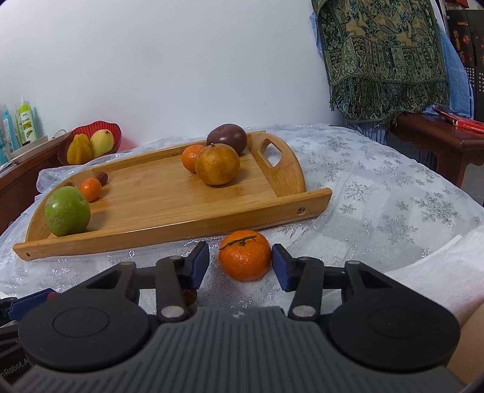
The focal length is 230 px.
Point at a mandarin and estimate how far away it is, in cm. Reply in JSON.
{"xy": [244, 254], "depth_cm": 14.5}
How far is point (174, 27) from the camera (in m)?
0.546
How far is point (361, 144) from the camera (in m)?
0.384
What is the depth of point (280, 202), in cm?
18.4
